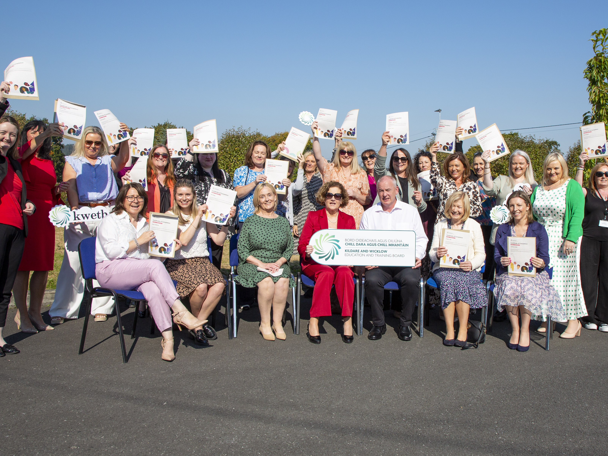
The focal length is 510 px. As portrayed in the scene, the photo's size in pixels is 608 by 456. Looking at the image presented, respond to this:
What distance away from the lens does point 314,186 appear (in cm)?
649

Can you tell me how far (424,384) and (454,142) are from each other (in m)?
3.63

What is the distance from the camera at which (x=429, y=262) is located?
606cm

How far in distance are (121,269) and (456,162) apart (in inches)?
157

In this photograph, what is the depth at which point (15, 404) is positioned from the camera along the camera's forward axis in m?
3.53

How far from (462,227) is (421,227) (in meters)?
0.49

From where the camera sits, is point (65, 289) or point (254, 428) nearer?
point (254, 428)

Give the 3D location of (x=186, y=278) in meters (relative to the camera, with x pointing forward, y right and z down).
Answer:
(5.15, -1.17, 0.51)

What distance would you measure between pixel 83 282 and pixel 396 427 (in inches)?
174

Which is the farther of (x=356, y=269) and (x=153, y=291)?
(x=356, y=269)

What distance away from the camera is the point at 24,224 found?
190 inches

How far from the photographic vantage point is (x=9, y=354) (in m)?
4.64

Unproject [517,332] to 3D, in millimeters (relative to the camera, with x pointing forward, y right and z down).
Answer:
(4944, 2132, 1042)

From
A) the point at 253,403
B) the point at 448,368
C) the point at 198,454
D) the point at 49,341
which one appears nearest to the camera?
the point at 198,454

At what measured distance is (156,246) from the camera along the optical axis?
4.92 metres

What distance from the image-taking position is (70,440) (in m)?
3.00

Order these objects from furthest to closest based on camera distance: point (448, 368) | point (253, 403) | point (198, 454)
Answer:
point (448, 368) > point (253, 403) > point (198, 454)

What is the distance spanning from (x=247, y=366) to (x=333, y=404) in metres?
1.09

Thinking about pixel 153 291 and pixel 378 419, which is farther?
pixel 153 291

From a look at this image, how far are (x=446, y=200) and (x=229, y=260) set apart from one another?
2.65 meters

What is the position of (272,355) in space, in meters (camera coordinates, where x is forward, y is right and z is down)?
(4.65, -0.29, 1.16)

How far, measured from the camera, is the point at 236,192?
5636 millimetres

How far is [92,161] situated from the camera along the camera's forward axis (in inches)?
226
